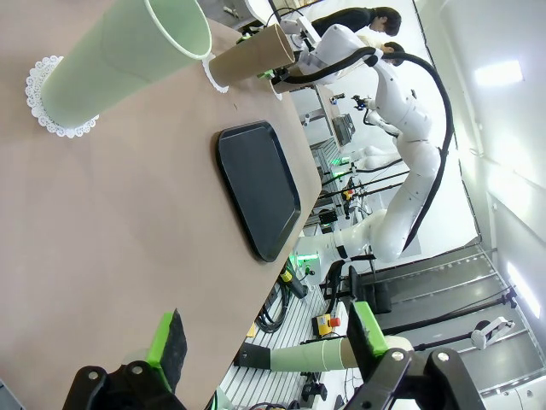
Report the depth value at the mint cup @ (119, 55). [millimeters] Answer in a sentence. The mint cup @ (119, 55) sits 184 mm from the camera.
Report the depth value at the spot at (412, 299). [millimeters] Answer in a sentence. The spot at (412, 299) sits 3405 mm from the camera.
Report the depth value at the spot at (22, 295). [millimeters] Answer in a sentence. The spot at (22, 295) sits 174 mm from the camera.
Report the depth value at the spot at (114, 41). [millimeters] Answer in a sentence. The spot at (114, 41) sits 175 mm from the camera.
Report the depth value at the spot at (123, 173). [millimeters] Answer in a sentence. The spot at (123, 173) sits 320 mm from the camera.
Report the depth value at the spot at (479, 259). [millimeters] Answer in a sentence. The spot at (479, 259) sits 3665 mm from the camera.
